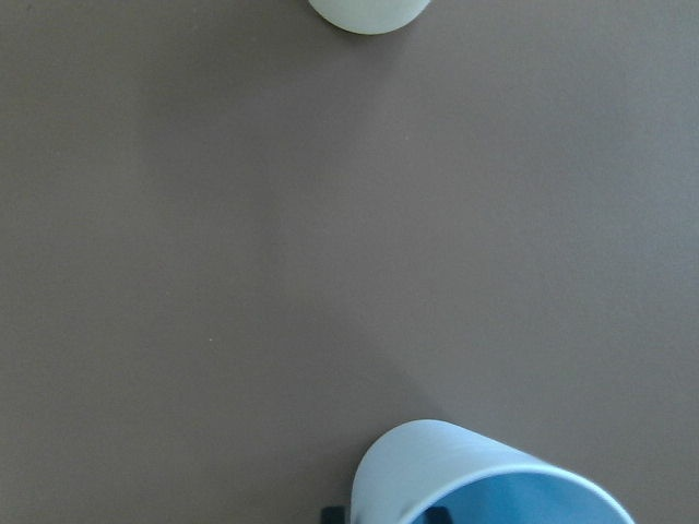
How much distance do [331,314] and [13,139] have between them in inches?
5.43

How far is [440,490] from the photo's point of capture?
0.498ft

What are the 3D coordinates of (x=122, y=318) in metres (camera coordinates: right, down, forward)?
(-0.086, 0.020, 0.193)

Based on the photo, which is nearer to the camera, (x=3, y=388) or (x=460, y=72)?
(x=3, y=388)

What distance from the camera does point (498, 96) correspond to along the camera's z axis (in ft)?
0.706

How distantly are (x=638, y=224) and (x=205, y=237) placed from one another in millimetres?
183

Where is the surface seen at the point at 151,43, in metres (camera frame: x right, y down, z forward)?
(-0.078, -0.087, 0.199)

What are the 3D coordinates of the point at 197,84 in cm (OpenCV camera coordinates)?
(-6.0, -7.1, 20.0)

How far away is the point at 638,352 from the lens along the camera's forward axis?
21.7cm

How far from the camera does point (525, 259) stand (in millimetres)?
213

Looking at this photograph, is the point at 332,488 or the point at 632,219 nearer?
the point at 332,488

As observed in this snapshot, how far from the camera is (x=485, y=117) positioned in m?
0.214

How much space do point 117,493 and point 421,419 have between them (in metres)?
0.119

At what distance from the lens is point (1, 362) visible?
0.187 metres

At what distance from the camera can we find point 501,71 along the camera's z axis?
0.216 meters

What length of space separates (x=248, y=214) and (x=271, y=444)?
0.090 meters

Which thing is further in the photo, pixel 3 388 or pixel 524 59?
pixel 524 59

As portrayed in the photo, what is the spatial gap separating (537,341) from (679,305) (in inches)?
2.66

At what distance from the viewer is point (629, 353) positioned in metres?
0.217

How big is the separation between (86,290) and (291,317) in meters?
0.077

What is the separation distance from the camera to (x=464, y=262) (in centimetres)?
21.0
